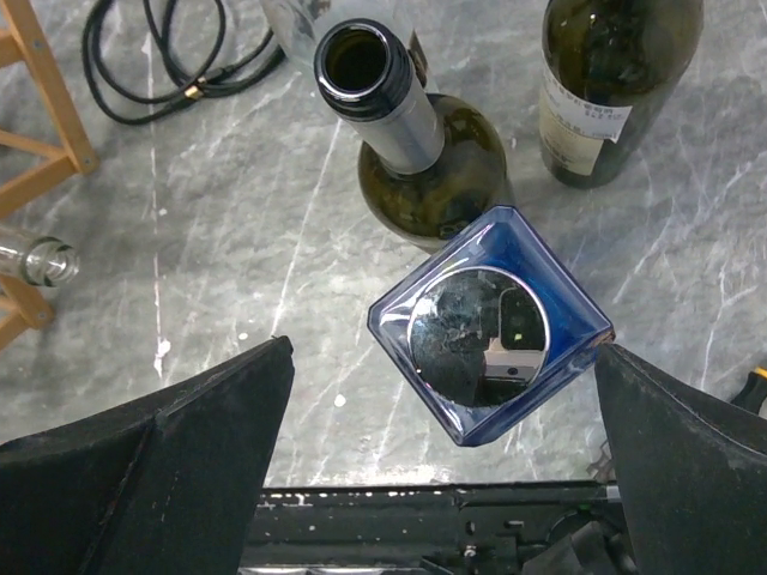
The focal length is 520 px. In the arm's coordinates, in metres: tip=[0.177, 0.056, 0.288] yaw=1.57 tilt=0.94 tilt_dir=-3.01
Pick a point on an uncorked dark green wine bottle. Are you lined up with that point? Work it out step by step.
Uncorked dark green wine bottle: at (618, 42)
Where the gripper would land if it went straight down: (441, 350)
Offset right in the picture ≈ 0.061 m
Offset up in the picture ≈ 0.130 m
Picture right, in the arm's axes = (cos(yaw), sin(yaw)) = (cos(1.57), sin(1.57)) = (0.001, 1.000)
Picture up, in the arm's axes = (-sin(yaw), cos(yaw)) = (-1.000, 0.001)
Move = offset right * picture right + offset up * picture up = 0.061 * (0.001, 1.000) + 0.130 * (-1.000, 0.001) = (-0.130, 0.061) m
New position = tip + move = (0.177, 0.056) + (-0.130, 0.061) = (0.047, 0.117) m
Distance to move = sqrt((-0.130)^2 + 0.061^2) = 0.144 m
Lined up (within 0.02 m)? 0.144 >= 0.02, so no
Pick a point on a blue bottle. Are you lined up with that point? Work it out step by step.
Blue bottle: at (488, 326)
Where the gripper would land if it went straight down: (441, 350)
Offset right in the picture ≈ 0.014 m
Offset up in the picture ≈ 0.007 m
Picture right, in the arm's axes = (cos(yaw), sin(yaw)) = (cos(1.57), sin(1.57)) = (0.001, 1.000)
Picture up, in the arm's axes = (-sin(yaw), cos(yaw)) = (-1.000, 0.001)
Move = offset right * picture right + offset up * picture up = 0.014 * (0.001, 1.000) + 0.007 * (-1.000, 0.001) = (-0.007, 0.014) m
New position = tip + move = (0.177, 0.056) + (-0.007, 0.014) = (0.170, 0.070) m
Distance to move = sqrt((-0.007)^2 + 0.014^2) = 0.016 m
Lined up (within 0.02 m)? 0.016 < 0.02, so yes
